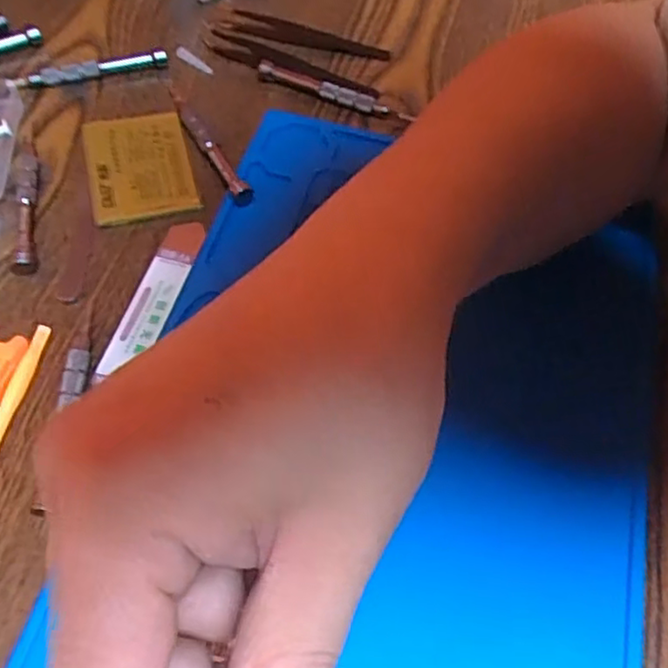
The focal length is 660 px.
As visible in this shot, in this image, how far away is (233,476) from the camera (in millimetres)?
126

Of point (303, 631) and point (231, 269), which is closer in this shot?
point (303, 631)

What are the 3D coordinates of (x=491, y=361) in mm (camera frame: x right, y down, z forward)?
(70, 12, 294)

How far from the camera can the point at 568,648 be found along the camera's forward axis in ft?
0.853

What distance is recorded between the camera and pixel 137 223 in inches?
13.92

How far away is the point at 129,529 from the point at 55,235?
26.9 cm

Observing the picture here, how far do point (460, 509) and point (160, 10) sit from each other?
15.07 inches

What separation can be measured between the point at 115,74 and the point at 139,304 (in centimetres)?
17.2

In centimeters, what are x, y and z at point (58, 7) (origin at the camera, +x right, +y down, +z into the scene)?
(-17.8, -21.1, 42.8)

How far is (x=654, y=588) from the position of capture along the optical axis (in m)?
0.272

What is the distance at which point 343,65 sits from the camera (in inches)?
16.87

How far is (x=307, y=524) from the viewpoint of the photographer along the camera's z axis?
135 millimetres

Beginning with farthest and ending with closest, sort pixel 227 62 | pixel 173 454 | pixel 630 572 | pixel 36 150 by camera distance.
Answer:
1. pixel 227 62
2. pixel 36 150
3. pixel 630 572
4. pixel 173 454

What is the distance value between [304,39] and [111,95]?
12.8 centimetres

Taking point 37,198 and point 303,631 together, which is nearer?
point 303,631

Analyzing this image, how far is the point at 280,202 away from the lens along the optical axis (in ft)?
1.202

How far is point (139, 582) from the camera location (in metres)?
0.119

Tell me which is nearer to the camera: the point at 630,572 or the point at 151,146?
the point at 630,572

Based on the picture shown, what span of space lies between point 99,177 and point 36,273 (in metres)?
0.066

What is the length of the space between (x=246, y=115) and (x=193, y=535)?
0.325 m

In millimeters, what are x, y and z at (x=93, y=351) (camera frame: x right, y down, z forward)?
(-113, 8, 313)

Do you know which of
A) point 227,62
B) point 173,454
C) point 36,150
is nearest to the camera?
point 173,454

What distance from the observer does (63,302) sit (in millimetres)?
327
